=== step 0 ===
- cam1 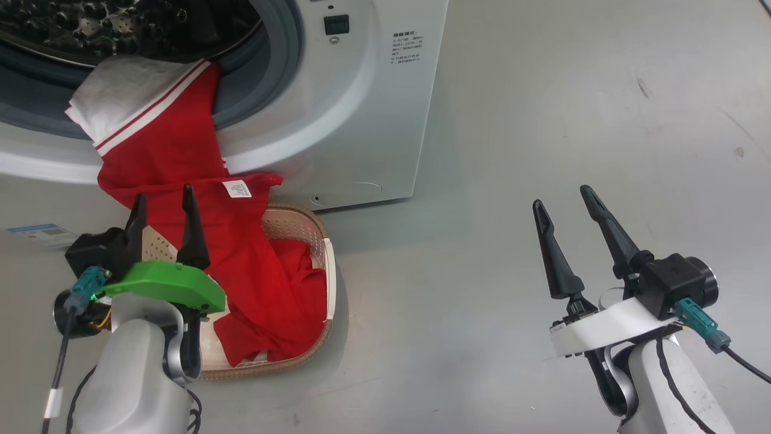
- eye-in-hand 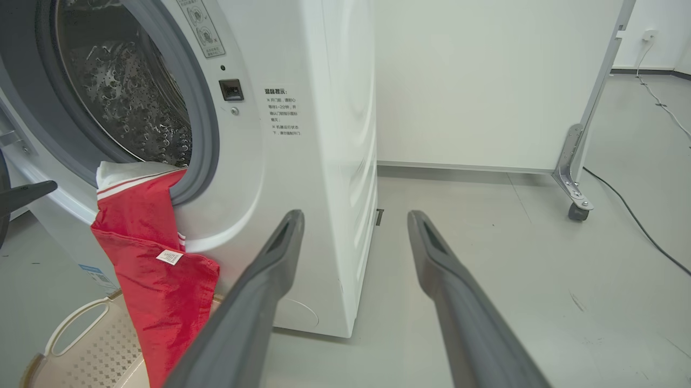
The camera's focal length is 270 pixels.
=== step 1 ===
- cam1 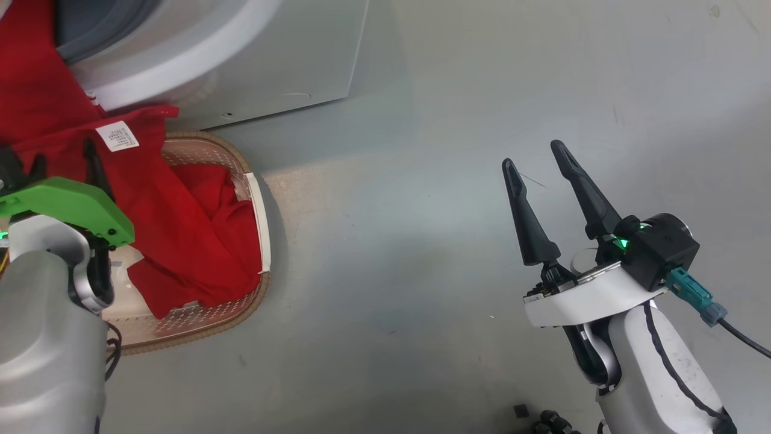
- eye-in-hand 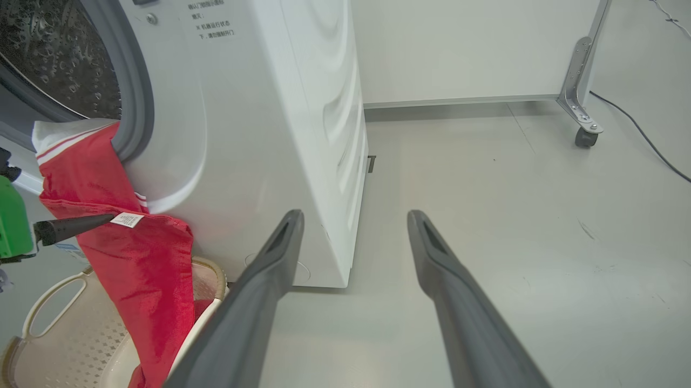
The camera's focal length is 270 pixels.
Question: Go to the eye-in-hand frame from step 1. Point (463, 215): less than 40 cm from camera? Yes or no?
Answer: no

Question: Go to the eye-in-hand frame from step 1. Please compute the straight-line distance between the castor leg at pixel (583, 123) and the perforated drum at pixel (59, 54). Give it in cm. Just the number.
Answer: 106

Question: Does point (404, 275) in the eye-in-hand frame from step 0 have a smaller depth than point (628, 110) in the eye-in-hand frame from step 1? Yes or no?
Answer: yes

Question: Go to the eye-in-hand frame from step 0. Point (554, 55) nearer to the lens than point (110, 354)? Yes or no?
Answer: no

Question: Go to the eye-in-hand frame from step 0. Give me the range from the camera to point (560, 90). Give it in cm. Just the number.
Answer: 66

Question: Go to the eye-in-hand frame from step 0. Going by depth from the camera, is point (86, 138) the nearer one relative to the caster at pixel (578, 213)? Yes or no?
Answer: yes

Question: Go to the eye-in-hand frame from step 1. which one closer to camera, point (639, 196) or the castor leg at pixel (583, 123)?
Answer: point (639, 196)

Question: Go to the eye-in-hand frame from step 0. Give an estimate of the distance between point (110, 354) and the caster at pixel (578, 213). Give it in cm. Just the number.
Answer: 105

